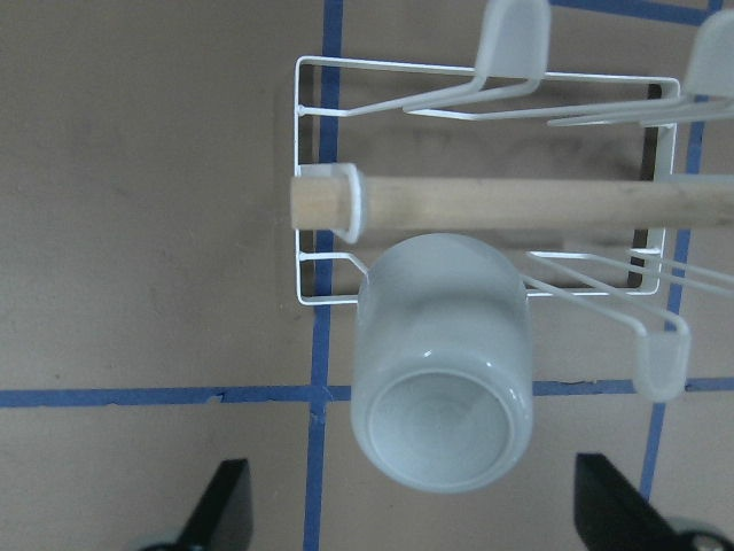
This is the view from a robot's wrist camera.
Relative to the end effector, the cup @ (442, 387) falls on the right.
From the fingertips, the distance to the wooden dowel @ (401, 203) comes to 81mm.
